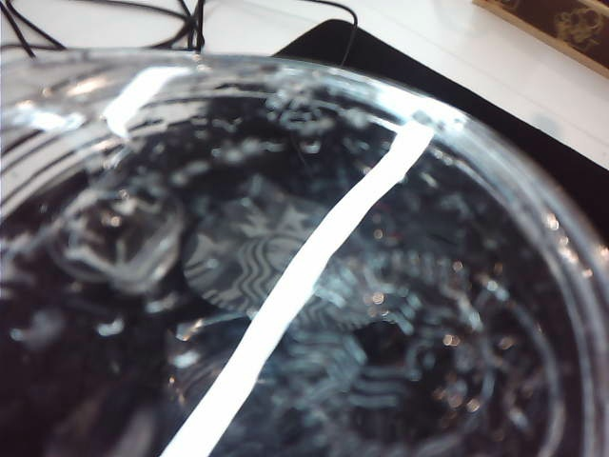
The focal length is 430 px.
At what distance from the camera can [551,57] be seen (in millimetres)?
395

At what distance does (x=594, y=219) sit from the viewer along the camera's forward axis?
27.1 cm

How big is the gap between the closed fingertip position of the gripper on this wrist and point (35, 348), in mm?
108

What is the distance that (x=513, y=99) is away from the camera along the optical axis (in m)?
0.339

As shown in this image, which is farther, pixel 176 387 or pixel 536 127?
pixel 536 127

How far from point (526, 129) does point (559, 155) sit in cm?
2.9

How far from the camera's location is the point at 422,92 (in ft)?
1.021

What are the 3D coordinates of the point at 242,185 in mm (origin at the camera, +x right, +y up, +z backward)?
(-35, 22, -216)

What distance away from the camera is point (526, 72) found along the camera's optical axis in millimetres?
368

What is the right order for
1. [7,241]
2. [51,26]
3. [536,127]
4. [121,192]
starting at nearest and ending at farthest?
1. [7,241]
2. [121,192]
3. [51,26]
4. [536,127]

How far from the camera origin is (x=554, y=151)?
304 millimetres

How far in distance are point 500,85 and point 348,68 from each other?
0.129 metres

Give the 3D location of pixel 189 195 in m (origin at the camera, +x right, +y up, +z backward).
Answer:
(-0.059, 0.016, -0.207)

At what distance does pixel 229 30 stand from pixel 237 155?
0.141 m

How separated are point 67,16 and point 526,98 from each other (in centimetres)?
34.0

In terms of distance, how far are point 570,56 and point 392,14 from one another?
17.3cm

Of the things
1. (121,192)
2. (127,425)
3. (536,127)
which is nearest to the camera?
(127,425)

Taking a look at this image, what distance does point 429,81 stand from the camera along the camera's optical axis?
323 mm

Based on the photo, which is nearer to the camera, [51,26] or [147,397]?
[147,397]

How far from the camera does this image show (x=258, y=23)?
0.329 m

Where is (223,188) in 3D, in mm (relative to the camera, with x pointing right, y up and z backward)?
(-44, 21, -213)

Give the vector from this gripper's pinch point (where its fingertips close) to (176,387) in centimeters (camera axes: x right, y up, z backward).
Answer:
(-3.9, -1.8, -5.9)

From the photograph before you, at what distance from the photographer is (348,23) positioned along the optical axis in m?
0.349

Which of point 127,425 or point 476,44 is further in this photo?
point 476,44

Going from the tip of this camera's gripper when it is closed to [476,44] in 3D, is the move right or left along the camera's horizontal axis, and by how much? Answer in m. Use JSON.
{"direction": "right", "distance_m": 0.152}

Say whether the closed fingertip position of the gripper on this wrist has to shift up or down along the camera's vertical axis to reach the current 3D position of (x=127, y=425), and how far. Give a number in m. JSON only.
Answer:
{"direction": "down", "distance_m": 0.028}

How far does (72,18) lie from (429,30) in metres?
0.277
